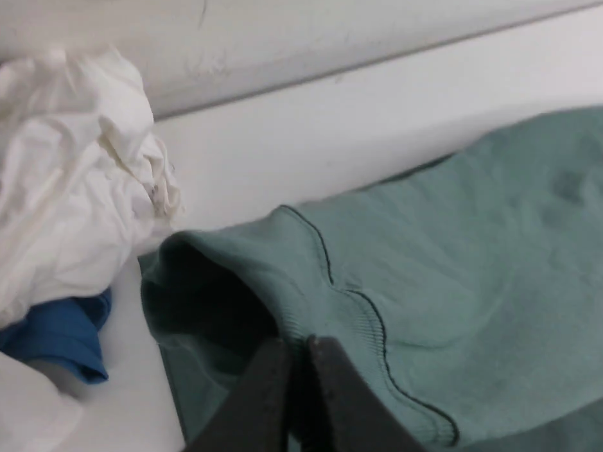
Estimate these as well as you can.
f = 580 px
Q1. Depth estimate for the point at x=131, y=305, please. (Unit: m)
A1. about 0.388 metres

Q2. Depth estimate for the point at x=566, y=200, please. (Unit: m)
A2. about 0.405 metres

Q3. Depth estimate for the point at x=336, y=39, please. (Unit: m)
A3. about 0.435 metres

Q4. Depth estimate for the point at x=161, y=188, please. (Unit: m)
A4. about 0.401 metres

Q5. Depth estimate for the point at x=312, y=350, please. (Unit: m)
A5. about 0.106 metres

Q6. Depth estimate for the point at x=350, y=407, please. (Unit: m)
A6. about 0.086 metres

